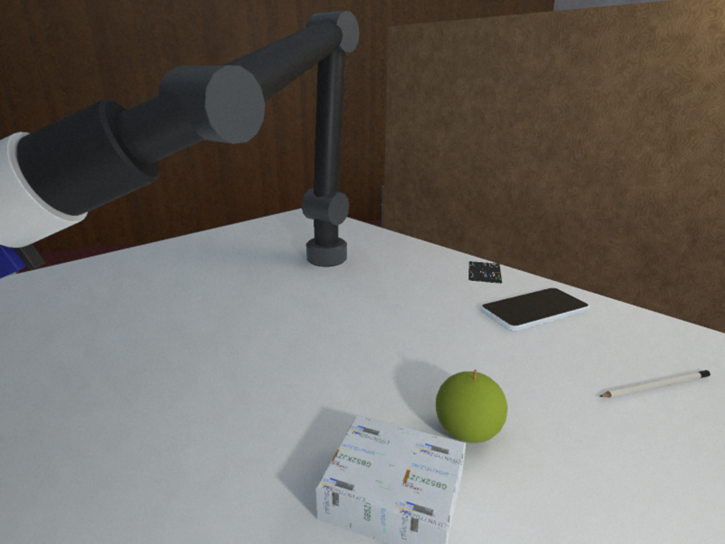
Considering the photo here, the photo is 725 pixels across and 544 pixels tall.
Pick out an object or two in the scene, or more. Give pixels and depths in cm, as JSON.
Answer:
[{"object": "phone", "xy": [534, 308], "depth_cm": 64.0}, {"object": "card", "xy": [485, 272], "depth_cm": 77.7}, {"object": "box", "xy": [392, 483], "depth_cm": 33.3}, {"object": "pen", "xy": [655, 383], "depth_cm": 48.7}]

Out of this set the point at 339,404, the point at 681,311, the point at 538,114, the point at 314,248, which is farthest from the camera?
the point at 538,114

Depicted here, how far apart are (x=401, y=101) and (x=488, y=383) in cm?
99.6

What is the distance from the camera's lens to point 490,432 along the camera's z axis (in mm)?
392

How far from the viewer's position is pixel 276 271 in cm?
77.9

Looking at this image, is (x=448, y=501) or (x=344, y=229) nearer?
(x=448, y=501)

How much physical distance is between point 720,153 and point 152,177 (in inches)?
35.09

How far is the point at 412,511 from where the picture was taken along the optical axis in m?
0.31

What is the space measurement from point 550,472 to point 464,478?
7.5 cm

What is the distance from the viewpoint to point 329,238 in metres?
0.79

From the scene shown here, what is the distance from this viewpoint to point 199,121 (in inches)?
13.21

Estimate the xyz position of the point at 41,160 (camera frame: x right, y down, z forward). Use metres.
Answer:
(-0.237, -0.082, 0.333)

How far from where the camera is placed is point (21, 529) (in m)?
0.34

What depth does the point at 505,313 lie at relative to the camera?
2.059 feet

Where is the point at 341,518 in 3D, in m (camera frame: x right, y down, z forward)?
(-0.016, 0.181, 0.333)

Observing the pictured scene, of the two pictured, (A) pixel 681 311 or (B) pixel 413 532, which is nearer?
(B) pixel 413 532

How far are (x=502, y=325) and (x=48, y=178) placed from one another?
52.3cm

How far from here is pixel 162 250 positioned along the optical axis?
2.850 ft
